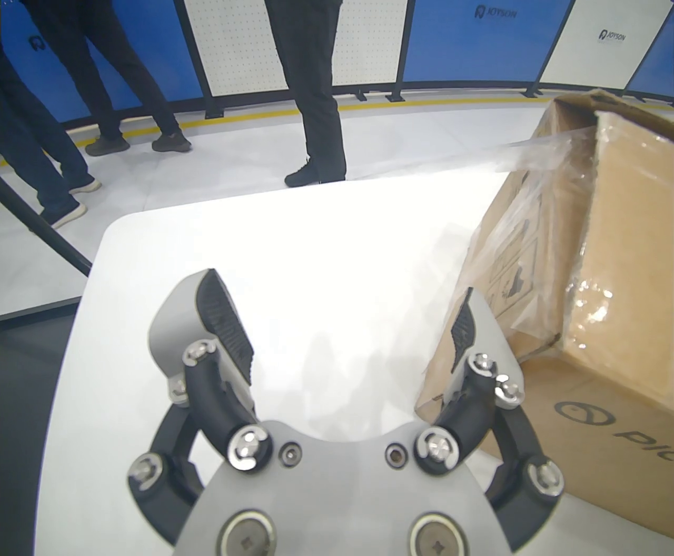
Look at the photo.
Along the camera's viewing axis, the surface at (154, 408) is 202 millimeters out.
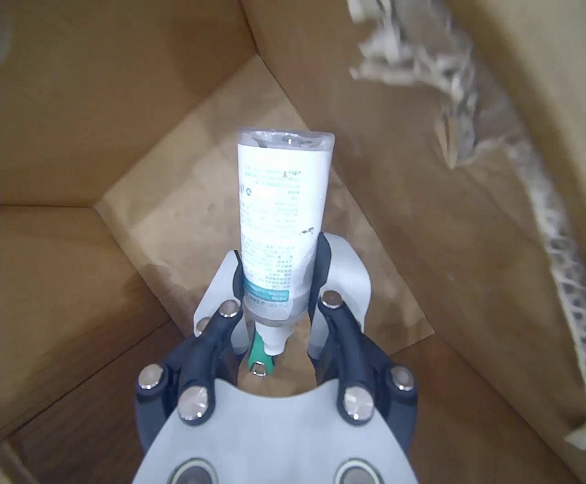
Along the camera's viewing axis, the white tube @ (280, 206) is 98 millimeters out.
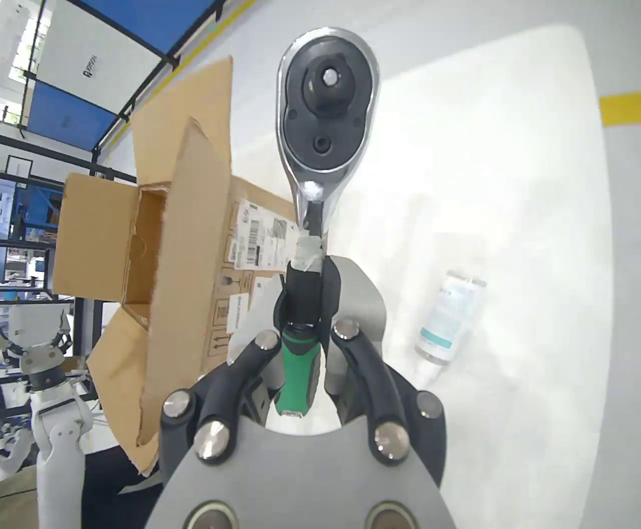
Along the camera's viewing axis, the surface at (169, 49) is 2125 millimeters out.
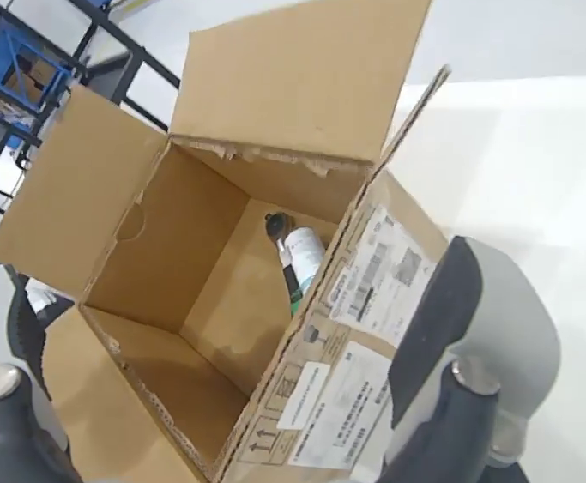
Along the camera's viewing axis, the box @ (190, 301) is 541 millimeters out.
